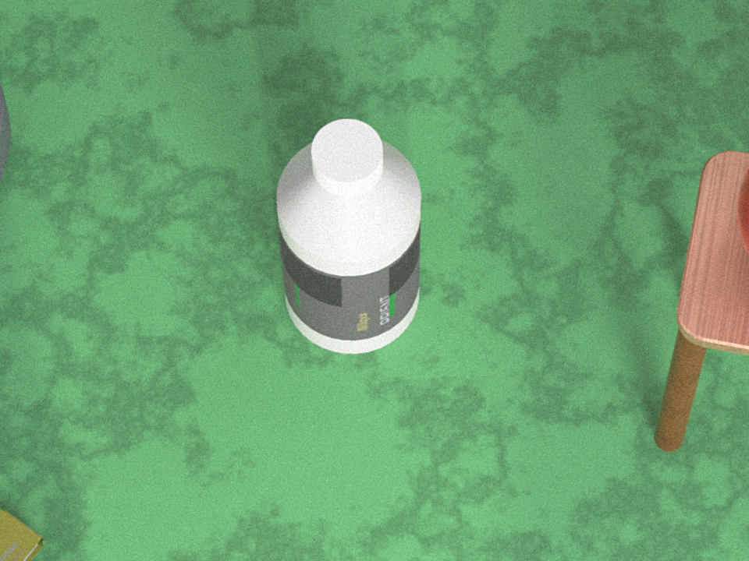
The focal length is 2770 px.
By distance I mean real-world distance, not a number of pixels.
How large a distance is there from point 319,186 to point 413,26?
7.89 inches

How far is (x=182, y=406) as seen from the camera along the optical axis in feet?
4.164

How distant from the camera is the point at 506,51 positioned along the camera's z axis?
1346mm

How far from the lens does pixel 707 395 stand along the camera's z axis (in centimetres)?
127.0

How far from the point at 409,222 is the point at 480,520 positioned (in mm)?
146

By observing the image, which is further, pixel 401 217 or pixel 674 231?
pixel 674 231

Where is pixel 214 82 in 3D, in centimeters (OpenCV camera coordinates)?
(-7.7, -9.6, 134.0)

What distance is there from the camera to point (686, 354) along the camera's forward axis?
115.9 cm

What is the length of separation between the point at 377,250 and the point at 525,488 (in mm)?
141

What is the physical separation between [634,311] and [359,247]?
0.165 m

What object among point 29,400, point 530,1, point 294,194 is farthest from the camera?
point 530,1

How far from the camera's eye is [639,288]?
1.293 meters

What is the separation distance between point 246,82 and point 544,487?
251mm

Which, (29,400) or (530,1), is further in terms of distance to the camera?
(530,1)

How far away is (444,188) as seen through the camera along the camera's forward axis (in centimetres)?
131.5

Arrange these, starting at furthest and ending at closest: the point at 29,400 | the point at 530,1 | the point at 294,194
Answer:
the point at 530,1 → the point at 29,400 → the point at 294,194

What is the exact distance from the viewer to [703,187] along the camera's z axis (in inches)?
45.90

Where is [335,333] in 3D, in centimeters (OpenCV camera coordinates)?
(-1.8, 2.4, 126.0)

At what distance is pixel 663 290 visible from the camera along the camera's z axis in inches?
50.87

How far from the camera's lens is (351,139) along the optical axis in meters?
1.165

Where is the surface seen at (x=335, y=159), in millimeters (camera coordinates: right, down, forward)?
(-16, -51, 1162)

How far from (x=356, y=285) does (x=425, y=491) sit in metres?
0.106

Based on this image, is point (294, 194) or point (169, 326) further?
point (169, 326)
